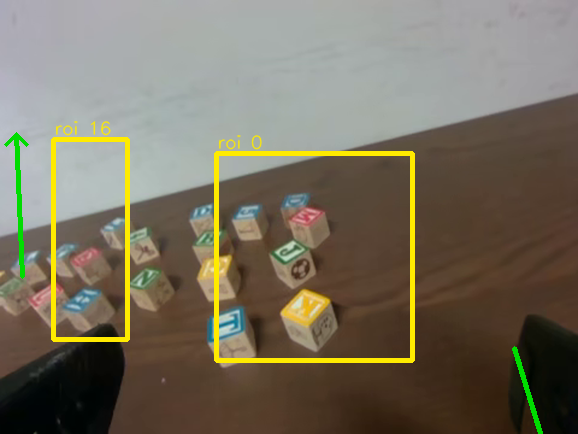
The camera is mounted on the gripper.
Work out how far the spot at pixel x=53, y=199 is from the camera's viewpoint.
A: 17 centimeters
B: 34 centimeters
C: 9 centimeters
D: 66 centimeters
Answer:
D: 66 centimeters
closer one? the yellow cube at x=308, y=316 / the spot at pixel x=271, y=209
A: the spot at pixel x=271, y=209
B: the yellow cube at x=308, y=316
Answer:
B: the yellow cube at x=308, y=316
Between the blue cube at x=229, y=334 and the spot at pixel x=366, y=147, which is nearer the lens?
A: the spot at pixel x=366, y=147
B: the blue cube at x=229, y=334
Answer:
B: the blue cube at x=229, y=334
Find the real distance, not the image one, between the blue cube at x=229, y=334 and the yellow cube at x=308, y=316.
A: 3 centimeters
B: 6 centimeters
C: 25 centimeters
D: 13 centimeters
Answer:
B: 6 centimeters
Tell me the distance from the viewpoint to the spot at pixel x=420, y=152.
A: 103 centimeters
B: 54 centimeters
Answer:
B: 54 centimeters
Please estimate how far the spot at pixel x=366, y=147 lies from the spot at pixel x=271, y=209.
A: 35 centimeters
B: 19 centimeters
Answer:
B: 19 centimeters
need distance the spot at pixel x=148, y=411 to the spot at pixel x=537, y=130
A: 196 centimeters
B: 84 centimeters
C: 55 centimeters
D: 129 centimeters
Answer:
C: 55 centimeters
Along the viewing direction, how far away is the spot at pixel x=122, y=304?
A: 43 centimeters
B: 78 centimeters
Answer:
A: 43 centimeters
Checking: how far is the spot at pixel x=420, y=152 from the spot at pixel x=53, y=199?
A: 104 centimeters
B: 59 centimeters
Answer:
B: 59 centimeters
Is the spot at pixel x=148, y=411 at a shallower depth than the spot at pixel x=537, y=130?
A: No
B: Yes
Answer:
B: Yes
